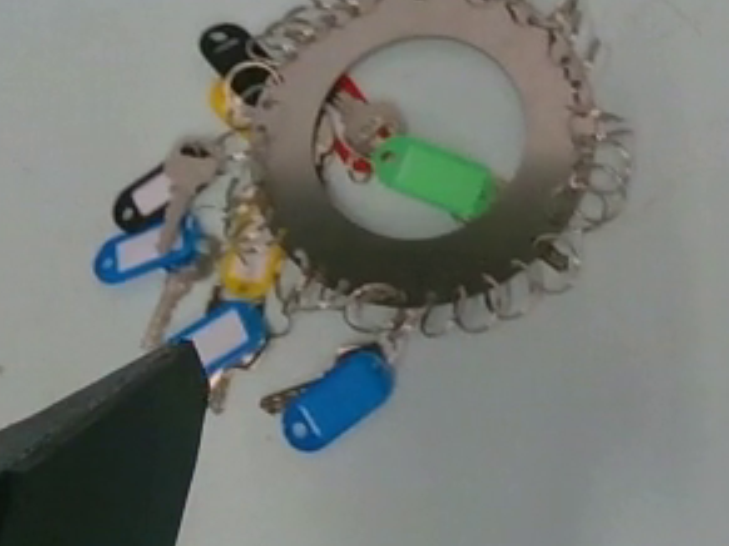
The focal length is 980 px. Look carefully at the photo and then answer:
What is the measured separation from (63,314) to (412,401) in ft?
0.51

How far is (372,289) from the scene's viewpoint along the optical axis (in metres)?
0.38

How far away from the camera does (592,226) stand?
36.3cm

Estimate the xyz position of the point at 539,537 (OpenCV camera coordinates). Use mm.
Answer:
(63, 94, 347)

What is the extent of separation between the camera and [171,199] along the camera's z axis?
16.47 inches

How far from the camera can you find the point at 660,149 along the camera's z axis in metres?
0.36

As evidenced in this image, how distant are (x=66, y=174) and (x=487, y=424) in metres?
0.21

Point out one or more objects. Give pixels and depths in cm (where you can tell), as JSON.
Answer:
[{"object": "keyring", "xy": [544, 149]}, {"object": "green tag", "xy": [434, 174], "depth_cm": 37.9}]

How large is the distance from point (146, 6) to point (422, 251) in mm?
173

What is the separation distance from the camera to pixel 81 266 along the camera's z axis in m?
0.43

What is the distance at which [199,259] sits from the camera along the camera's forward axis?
1.352 ft

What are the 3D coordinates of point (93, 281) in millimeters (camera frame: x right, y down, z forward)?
(-111, 3, 424)

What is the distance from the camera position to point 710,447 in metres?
0.34

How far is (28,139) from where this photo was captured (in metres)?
0.45

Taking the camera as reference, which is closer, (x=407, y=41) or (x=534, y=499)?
(x=534, y=499)

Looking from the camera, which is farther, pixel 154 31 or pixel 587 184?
pixel 154 31

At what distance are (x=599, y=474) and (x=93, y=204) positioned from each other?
239mm

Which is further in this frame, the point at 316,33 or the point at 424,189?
the point at 316,33
